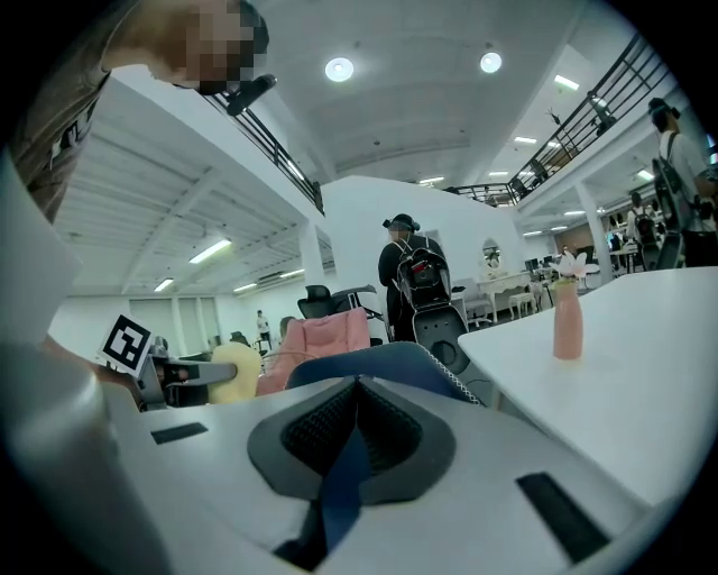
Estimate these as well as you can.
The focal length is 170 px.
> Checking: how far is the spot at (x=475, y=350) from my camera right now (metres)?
0.35
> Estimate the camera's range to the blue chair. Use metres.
0.32
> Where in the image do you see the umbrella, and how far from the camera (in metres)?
not visible
